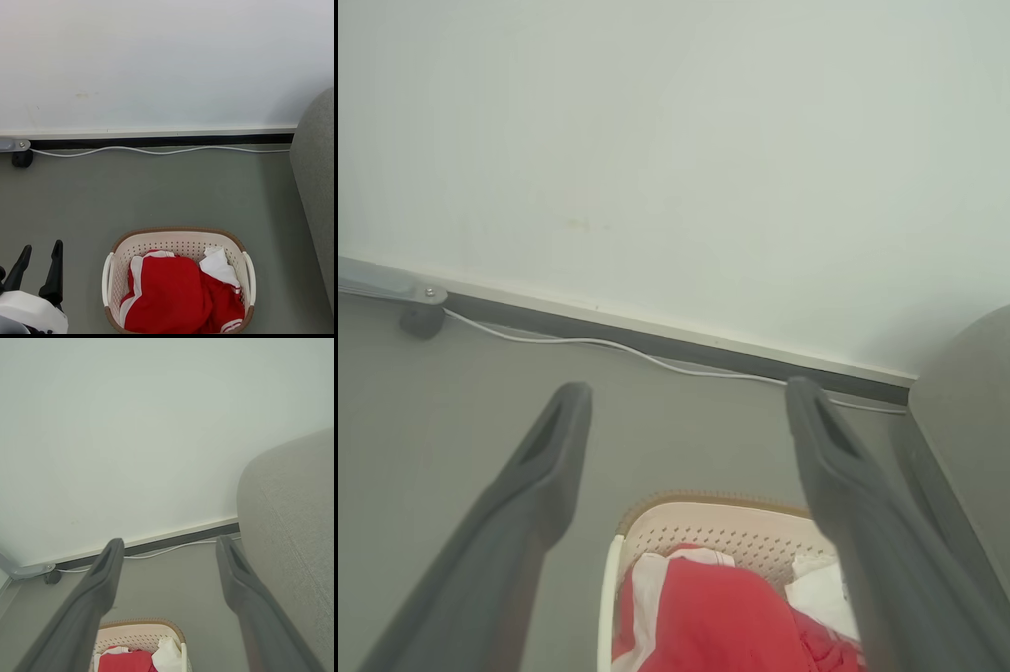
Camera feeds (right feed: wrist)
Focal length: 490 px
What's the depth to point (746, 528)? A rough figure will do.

Estimated at 50 centimeters.

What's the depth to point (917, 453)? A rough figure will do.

Estimated at 74 centimeters.

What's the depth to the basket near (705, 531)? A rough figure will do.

Estimated at 50 centimeters.

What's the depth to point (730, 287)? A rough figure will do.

Estimated at 80 centimeters.

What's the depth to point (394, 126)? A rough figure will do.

Estimated at 65 centimeters.

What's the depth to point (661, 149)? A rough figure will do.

Estimated at 66 centimeters.

